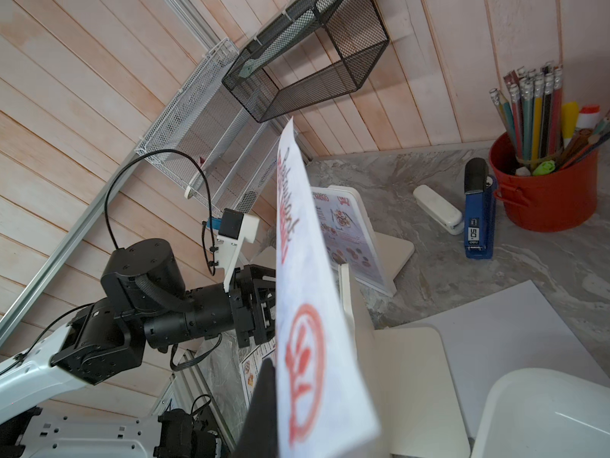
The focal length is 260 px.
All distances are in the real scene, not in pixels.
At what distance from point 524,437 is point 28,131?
3.140ft

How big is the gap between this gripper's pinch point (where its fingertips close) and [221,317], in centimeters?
21.7

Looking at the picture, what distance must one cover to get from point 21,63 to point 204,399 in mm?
827

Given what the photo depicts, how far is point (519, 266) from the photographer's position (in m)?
0.398

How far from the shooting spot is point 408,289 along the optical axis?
1.555 ft

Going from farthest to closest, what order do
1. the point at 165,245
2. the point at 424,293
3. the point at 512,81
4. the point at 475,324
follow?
the point at 424,293 → the point at 475,324 → the point at 512,81 → the point at 165,245

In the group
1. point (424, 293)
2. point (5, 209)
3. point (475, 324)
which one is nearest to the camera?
point (475, 324)

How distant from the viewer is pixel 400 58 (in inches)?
20.35

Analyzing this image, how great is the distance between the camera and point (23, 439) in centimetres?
31.0

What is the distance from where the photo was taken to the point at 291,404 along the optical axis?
0.214ft

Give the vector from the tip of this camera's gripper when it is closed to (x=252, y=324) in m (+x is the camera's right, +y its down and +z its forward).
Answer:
(-0.050, 0.050, 0.187)

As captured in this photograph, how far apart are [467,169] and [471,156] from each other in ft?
0.341

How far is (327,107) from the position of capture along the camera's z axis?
717 mm

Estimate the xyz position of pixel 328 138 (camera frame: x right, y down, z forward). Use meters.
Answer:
(0.070, -0.268, 0.819)

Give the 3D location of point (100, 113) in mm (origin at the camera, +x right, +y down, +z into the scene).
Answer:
(-499, -263, 570)

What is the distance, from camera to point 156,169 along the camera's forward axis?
0.656 metres

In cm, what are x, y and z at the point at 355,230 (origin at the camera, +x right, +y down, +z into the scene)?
(7.7, 0.2, 41.9)

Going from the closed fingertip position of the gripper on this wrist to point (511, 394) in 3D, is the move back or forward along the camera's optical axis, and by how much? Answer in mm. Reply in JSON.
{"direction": "forward", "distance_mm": 195}

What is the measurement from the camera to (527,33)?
1.318 feet

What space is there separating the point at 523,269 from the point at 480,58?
0.320 m

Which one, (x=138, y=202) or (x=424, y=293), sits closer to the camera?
(x=424, y=293)

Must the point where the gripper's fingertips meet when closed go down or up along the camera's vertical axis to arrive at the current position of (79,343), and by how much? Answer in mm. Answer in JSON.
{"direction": "down", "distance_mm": 66}

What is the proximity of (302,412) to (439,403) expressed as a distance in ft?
1.301

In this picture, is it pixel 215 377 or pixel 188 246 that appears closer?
pixel 215 377

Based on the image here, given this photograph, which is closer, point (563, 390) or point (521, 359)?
point (563, 390)

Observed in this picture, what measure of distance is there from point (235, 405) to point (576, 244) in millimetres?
649

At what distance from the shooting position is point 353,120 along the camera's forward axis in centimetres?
70.3
